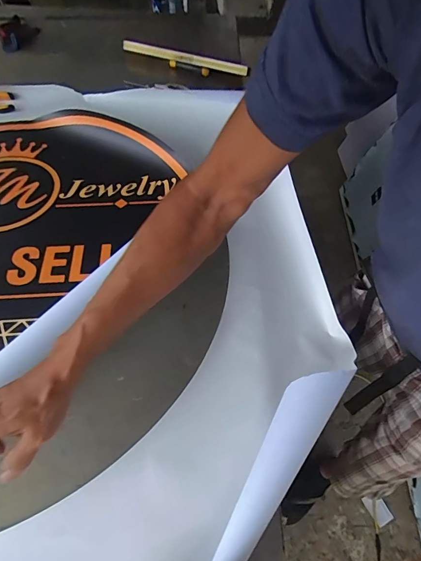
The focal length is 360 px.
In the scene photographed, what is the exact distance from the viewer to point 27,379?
370mm

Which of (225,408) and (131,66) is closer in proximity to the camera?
(225,408)

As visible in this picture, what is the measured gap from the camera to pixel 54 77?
1.204 meters

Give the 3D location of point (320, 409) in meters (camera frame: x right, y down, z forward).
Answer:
(0.146, 0.171, 0.460)

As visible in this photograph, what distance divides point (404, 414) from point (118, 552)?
0.469 m

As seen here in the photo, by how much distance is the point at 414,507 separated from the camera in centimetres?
104.6

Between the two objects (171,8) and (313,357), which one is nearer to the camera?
(313,357)

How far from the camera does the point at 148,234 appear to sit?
383 mm

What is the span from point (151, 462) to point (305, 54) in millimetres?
474

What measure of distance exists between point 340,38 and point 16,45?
1258mm

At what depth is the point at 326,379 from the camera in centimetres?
47.2

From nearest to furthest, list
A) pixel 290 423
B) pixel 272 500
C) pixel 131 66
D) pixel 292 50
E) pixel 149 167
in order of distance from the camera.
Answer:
pixel 292 50 → pixel 272 500 → pixel 290 423 → pixel 149 167 → pixel 131 66

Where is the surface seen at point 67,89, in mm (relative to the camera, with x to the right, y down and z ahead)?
(-361, -482, 958)

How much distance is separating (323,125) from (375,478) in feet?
2.157

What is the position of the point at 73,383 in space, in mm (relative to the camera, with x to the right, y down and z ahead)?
(-144, 110, 378)

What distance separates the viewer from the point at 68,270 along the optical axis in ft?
2.167

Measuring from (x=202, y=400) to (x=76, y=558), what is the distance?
237 mm

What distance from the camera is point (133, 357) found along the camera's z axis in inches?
22.10

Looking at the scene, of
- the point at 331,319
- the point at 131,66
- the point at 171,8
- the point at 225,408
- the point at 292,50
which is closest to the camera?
the point at 292,50

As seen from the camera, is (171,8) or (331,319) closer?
(331,319)

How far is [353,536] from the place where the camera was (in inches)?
40.14

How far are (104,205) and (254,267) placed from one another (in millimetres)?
363

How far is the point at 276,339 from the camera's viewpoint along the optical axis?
0.585 meters
